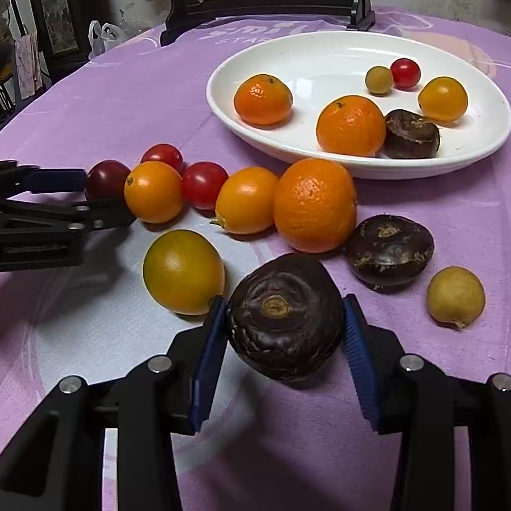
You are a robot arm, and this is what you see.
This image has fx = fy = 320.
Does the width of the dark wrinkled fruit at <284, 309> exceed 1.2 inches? yes
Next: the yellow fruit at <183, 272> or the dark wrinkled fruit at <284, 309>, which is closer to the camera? the dark wrinkled fruit
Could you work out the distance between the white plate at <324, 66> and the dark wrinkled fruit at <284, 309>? 11.2 inches
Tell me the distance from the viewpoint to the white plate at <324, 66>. 12.1 inches
